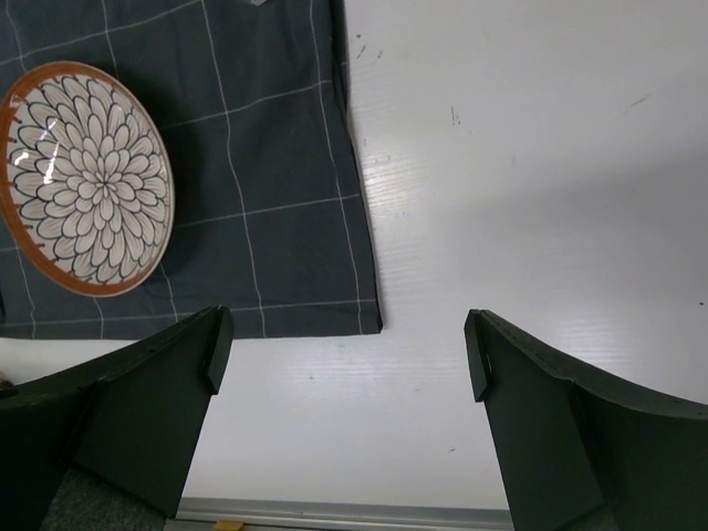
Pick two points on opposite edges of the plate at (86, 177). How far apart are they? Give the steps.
True size ~ 20.6 cm
Edges: (87, 64), (87, 295)
Apparent size = 295 - 64 = 231 px
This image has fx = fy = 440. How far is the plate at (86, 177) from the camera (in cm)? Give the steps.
Depth = focal length * true size / apparent size = 440 * 20.6 / 231 = 39.2 cm
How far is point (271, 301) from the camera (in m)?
0.395
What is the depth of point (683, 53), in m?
0.273
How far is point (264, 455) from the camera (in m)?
0.442
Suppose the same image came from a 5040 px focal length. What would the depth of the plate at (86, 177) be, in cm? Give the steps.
Depth = focal length * true size / apparent size = 5040 * 20.6 / 231 = 449.5 cm
